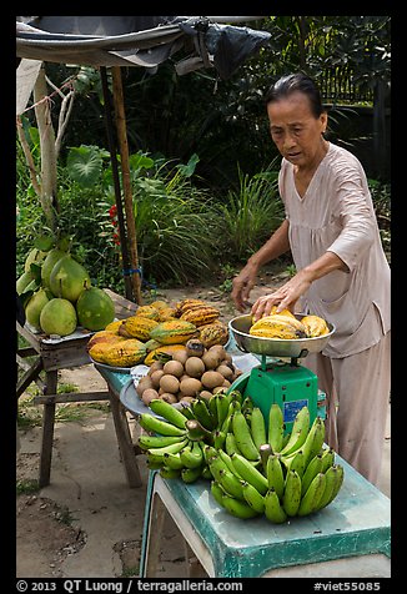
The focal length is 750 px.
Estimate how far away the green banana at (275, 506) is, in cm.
192.6
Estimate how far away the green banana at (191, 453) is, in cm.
216.6
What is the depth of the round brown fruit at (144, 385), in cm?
269.1
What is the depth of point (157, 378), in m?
2.68
